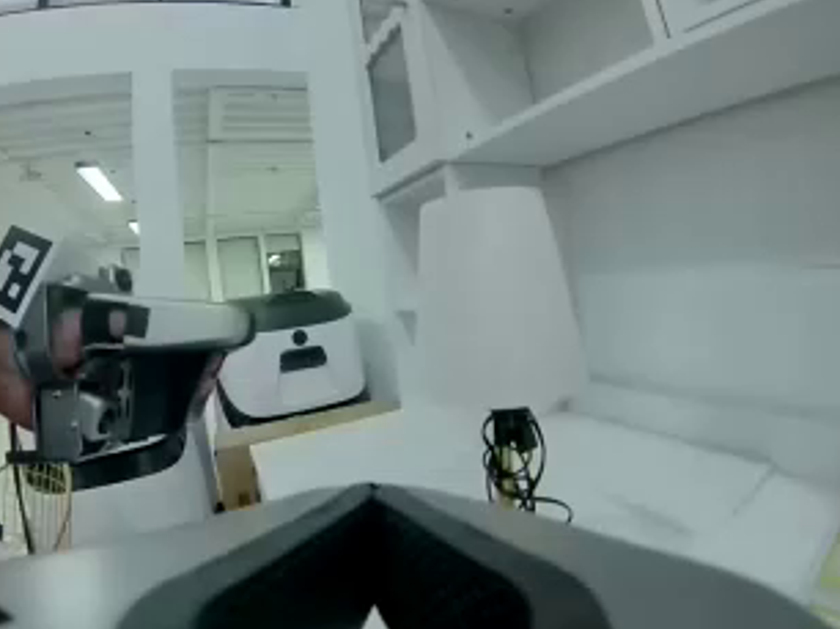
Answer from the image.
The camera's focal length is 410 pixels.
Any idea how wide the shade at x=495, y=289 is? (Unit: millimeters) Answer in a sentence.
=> Measured across, the shade at x=495, y=289 comes to 129 mm.
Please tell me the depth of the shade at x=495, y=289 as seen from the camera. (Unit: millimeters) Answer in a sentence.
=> The distance between the lens and the shade at x=495, y=289 is 316 mm.
